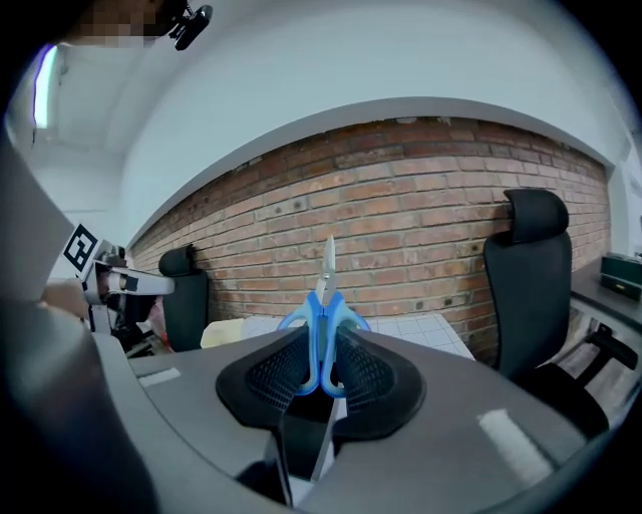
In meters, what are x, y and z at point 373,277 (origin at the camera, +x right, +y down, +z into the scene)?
(0.174, 0.078, 0.494)

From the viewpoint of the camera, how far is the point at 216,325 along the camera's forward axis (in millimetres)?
391

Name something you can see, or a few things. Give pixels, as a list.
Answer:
- scissors (324,300)

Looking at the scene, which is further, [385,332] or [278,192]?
[278,192]

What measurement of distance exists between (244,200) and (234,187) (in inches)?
3.80

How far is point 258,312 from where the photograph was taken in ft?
2.166

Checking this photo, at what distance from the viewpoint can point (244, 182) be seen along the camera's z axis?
590 mm

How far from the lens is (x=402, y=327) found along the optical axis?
428 mm

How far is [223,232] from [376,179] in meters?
0.707

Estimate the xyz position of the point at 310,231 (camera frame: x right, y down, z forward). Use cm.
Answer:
(-4.1, -8.3, 53.5)

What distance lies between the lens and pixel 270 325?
572 millimetres

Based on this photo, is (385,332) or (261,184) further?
(261,184)

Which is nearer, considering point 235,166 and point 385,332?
point 385,332

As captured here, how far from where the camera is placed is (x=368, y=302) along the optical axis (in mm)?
510

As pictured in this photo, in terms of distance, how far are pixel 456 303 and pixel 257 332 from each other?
0.745 metres

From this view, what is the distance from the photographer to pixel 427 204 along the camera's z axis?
0.415m

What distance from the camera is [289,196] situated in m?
0.541

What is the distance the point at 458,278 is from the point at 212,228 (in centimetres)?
109.2
